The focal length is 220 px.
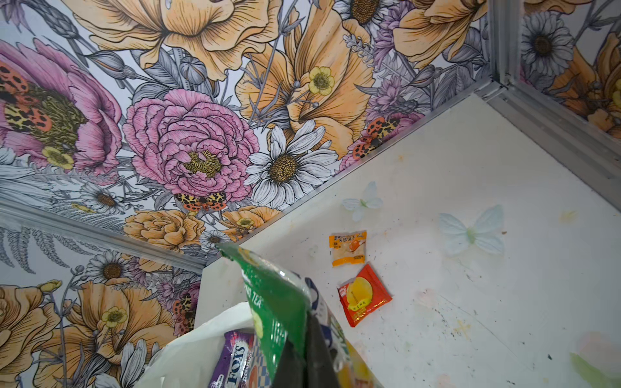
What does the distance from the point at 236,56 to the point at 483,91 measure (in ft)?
1.867

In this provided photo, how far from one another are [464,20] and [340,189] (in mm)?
433

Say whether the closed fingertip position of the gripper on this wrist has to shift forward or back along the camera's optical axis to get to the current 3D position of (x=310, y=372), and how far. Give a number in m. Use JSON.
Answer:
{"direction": "back", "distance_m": 0.032}

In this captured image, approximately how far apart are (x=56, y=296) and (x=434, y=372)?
96.7 cm

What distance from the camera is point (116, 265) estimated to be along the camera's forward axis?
76.9 cm

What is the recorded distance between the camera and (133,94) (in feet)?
1.529

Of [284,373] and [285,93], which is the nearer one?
[284,373]

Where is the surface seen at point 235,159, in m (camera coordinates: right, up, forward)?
(-0.196, 0.121, 0.617)

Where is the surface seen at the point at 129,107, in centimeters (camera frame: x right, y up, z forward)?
(-38.9, 20.5, 48.3)

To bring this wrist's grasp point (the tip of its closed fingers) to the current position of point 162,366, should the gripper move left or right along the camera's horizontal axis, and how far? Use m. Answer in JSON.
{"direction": "left", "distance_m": 0.227}

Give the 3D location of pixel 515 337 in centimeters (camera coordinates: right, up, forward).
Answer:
(31.3, -18.2, 32.1)

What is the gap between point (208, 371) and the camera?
1.413ft

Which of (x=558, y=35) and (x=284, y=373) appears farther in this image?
(x=558, y=35)

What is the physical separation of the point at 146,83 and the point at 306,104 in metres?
0.344

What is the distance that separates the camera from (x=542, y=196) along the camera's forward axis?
14.39 inches

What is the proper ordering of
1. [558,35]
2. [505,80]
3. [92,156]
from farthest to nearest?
[92,156], [505,80], [558,35]

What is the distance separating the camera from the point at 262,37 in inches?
16.55

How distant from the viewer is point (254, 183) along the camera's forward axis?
693 millimetres

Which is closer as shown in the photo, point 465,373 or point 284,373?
point 284,373

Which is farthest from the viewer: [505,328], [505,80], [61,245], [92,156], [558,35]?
[61,245]

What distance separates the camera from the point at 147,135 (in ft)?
1.755

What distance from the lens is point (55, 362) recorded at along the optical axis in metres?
0.570

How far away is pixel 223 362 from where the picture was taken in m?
0.446

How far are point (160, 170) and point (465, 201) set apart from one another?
2.481ft

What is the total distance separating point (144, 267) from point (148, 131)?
0.551 m

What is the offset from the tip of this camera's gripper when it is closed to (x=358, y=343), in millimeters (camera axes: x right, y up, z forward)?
(114, -217, 357)

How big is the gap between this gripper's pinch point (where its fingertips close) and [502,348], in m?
0.404
